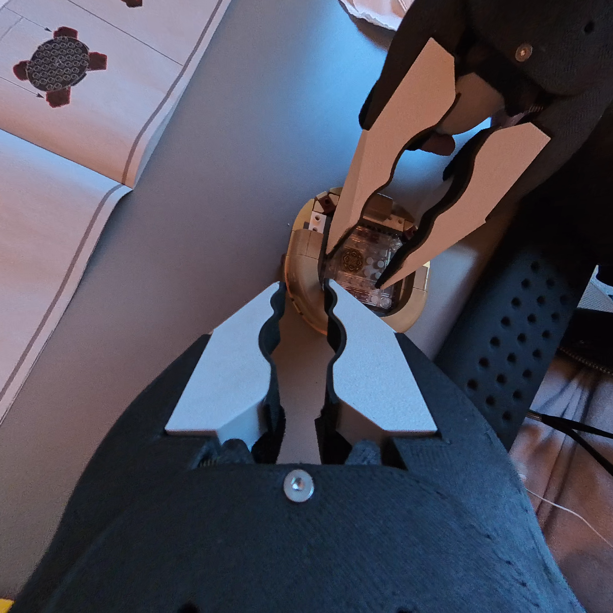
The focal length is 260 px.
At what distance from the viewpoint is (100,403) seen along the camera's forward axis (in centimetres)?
16.2

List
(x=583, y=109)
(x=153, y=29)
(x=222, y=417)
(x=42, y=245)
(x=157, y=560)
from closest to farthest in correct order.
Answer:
(x=157, y=560)
(x=222, y=417)
(x=583, y=109)
(x=42, y=245)
(x=153, y=29)

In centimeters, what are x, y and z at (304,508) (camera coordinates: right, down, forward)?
(0.0, 3.7, 4.7)

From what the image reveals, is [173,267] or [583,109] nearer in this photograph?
[583,109]

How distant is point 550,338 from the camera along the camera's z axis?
0.775ft

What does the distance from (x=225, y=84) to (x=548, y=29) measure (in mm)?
192

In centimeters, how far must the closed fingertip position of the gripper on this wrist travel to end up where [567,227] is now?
27.9

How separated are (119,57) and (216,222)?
0.411 ft

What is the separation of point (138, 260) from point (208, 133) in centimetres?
10.6

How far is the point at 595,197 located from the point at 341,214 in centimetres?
24.4

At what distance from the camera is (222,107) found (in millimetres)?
193

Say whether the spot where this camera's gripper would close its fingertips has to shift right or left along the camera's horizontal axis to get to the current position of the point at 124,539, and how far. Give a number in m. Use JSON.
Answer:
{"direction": "left", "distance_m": 0.030}

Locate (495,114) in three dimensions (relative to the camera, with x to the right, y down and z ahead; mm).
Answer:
(106, -108, 145)

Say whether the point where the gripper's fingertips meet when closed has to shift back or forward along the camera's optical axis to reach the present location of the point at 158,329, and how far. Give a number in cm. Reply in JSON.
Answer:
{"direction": "forward", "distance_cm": 2.0}

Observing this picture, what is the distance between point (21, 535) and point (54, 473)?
35mm

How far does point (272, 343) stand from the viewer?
10.7 cm

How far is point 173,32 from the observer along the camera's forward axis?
18.6cm

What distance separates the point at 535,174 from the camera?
123 millimetres

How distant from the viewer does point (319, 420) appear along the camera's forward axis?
194 mm

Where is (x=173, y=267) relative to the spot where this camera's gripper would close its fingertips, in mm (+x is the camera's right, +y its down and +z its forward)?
(-91, -13, 25)

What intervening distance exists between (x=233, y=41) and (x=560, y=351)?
0.45m

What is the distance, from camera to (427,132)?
0.399 ft

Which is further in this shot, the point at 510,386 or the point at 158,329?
the point at 510,386

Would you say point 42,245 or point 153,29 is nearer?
point 42,245

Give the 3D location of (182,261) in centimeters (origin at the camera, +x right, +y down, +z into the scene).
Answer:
(-8.6, -3.1, 17.9)

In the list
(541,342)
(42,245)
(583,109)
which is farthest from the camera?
(541,342)

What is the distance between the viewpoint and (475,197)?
129 millimetres
